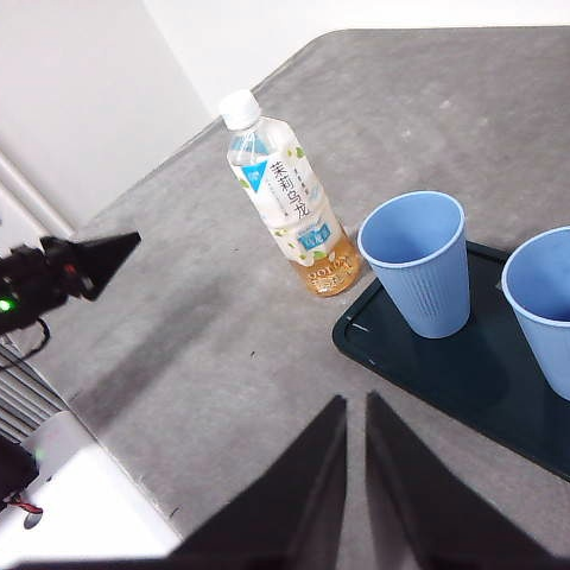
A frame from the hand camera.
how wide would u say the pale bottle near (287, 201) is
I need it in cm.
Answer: 5.9cm wide.
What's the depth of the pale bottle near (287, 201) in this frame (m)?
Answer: Estimated at 0.445m.
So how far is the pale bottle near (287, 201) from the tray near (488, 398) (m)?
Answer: Looks like 0.224m.
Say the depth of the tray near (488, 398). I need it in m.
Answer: Somewhere near 0.402m.
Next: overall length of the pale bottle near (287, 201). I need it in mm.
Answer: I make the pale bottle near (287, 201) about 210mm.
